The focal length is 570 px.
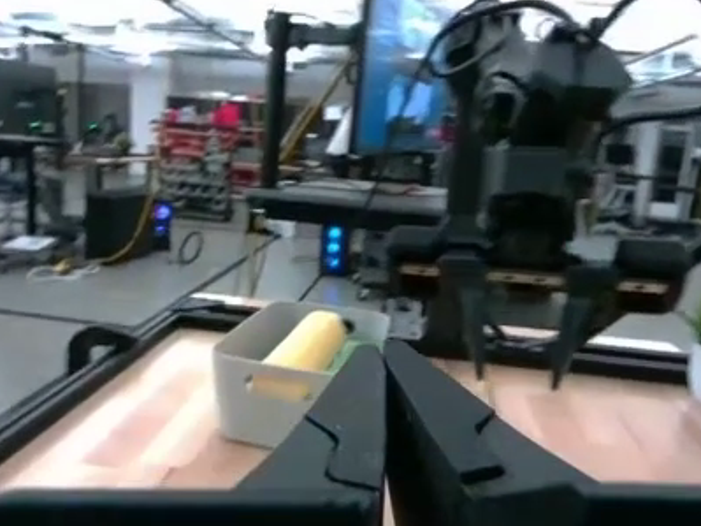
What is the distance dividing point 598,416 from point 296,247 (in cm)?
435.2

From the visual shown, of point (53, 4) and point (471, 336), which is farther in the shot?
point (53, 4)

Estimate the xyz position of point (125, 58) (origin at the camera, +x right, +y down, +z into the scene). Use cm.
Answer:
(-192.7, -174.4, 478.1)

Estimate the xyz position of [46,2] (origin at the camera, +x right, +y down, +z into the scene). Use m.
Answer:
(-2.585, -2.212, 4.704)

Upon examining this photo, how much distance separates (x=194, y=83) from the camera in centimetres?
479.8

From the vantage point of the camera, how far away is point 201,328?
780mm

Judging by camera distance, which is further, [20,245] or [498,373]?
[20,245]

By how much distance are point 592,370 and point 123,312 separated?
3.258m

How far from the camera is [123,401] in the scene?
1.821 ft

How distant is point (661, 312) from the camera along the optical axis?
38.1cm

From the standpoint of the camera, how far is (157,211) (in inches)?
189.90

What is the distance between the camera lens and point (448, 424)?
0.238ft

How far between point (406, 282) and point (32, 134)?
483.8 centimetres

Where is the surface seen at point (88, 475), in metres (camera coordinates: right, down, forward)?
(-0.203, 0.165, 0.429)

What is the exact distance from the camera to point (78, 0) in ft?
15.322

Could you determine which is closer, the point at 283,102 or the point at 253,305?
the point at 253,305

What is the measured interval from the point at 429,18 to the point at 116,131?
431.7 cm

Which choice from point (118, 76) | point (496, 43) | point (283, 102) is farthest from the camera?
point (118, 76)

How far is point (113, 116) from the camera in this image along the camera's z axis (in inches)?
191.22

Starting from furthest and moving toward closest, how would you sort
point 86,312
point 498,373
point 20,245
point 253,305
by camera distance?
point 20,245 → point 86,312 → point 253,305 → point 498,373

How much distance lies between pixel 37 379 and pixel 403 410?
290.9cm

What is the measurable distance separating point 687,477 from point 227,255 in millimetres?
4592

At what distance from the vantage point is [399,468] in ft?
0.281
